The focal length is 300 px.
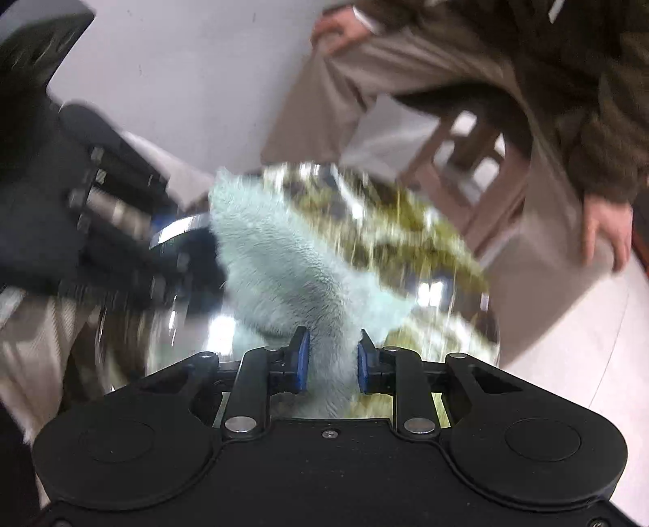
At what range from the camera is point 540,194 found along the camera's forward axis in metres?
0.43

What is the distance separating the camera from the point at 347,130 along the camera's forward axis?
0.66 m

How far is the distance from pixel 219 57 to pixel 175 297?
0.58 metres

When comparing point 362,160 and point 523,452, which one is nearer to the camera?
point 523,452

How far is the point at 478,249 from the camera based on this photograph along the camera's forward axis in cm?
82.2

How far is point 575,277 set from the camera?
0.35 m

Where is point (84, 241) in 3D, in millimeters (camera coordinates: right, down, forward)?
(-94, -9, 88)

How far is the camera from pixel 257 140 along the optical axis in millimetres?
752

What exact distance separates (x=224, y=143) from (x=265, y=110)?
13.3 cm

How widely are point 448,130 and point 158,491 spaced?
85.8 centimetres

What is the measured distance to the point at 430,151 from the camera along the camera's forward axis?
799 millimetres

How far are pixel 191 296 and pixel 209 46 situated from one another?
561 mm

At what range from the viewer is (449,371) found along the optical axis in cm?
8.3

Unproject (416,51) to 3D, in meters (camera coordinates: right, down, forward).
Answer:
(0.168, -0.413, 0.467)

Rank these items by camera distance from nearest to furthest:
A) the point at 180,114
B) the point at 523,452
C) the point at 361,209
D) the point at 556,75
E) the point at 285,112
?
the point at 523,452
the point at 361,209
the point at 556,75
the point at 180,114
the point at 285,112

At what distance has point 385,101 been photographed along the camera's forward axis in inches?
33.87

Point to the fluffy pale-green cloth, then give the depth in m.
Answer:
(276, 264), 0.144 m

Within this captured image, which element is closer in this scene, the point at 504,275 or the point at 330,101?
the point at 504,275
